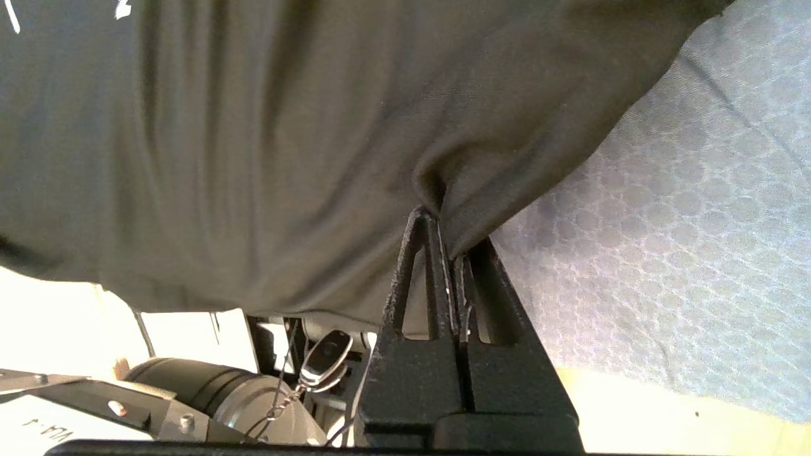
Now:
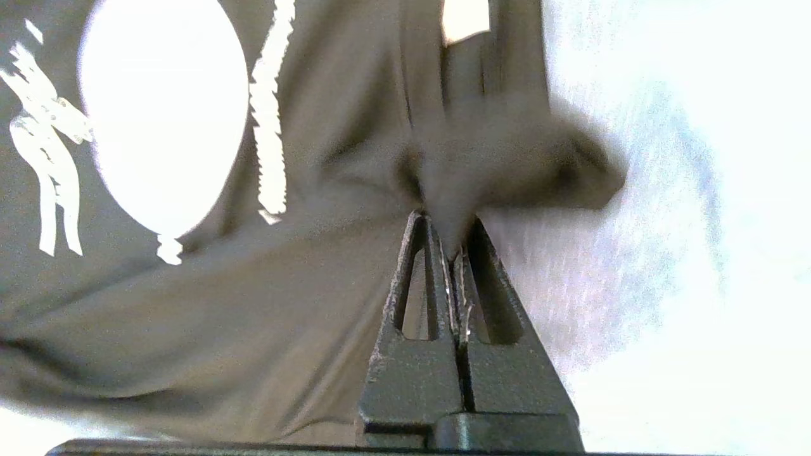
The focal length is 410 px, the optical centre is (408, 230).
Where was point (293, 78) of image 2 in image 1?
out of view
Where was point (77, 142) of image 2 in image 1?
out of view
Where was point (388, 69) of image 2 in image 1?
out of view
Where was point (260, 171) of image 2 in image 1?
out of view
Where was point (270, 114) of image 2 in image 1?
out of view
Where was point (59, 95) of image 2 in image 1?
out of view
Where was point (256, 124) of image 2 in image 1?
out of view
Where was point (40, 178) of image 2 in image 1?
out of view
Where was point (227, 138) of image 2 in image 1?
out of view
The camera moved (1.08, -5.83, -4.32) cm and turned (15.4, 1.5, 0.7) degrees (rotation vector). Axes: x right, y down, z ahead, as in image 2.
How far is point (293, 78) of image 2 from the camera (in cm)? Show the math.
In image 1: out of view, so can't triangulate
Estimated depth ~ 16.6 cm
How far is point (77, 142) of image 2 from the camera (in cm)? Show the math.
In image 1: out of view, so can't triangulate
Estimated depth ~ 21.5 cm
